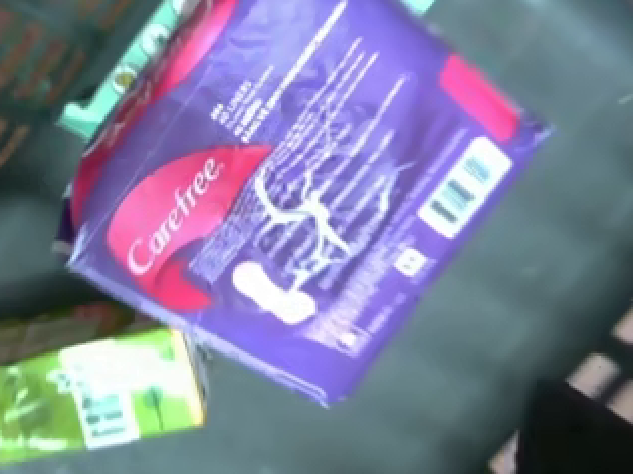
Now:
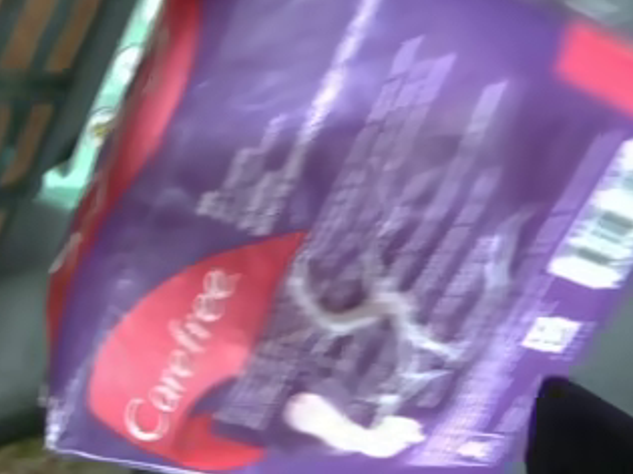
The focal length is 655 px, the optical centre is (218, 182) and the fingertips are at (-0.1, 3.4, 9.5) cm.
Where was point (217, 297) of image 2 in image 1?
[207, 178]
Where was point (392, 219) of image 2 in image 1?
[329, 150]
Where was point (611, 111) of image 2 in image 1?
[469, 115]
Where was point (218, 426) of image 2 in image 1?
[187, 273]
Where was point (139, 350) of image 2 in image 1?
[150, 204]
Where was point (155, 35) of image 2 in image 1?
[202, 1]
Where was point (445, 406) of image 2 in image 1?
[335, 294]
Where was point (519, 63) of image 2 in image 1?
[417, 70]
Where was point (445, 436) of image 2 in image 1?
[331, 321]
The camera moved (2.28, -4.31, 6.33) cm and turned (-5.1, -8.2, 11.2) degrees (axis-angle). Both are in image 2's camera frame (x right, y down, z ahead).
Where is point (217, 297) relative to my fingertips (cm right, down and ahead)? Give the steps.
In image 1: (207, 178)
Lens distortion: small
Corrected for the turn = (207, 178) rotated by (5.1, 8.2, -11.2) degrees = (294, 113)
Parallax in y = 113 - 297 = -184 px
Pixels from centre = 113 - 182 = -69 px
Depth = (focal length * move down - pixels from centre * move ahead) / parallax = (655 * (-4.31) - (-69) * 6.33) / (-184) = (-2823.05 - (-436.77)) / (-184) = -2386.28 / (-184) = 13.0 cm
Right of the camera = (x - centre x) * depth / focal length = (217 - 218) * 13.0 / 655 = 0.0 cm
Down from the camera = (y - centre y) * depth / focal length = (297 - 182) * 13.0 / 655 = 2.3 cm
From the fingertips = (right, down, depth) - fingertips = (0.0, 2.3, 13.0) - (-0.1, 3.4, 9.5) = (0.1, -1.1, 3.5) cm
Is that point where the fingertips would close? no
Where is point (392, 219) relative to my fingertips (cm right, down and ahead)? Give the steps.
In image 1: (329, 150)
Lens distortion: small
Corrected for the turn = (329, 150) rotated by (5.1, 8.2, -11.2) degrees = (415, 58)
Parallax in y = 58 - 219 = -161 px
Pixels from centre = 58 - 182 = -124 px
Depth = (focal length * move down - pixels from centre * move ahead) / parallax = (655 * (-4.31) - (-124) * 6.33) / (-161) = (-2823.05 - (-784.92)) / (-161) = -2038.13 / (-161) = 12.7 cm
Right of the camera = (x - centre x) * depth / focal length = (392 - 218) * 12.7 / 655 = 3.4 cm
Down from the camera = (y - centre y) * depth / focal length = (219 - 182) * 12.7 / 655 = 0.7 cm
From the fingertips = (right, down, depth) - fingertips = (3.4, 0.7, 12.7) - (-0.1, 3.4, 9.5) = (3.5, -2.7, 3.2) cm
Is that point where the fingertips would close? no
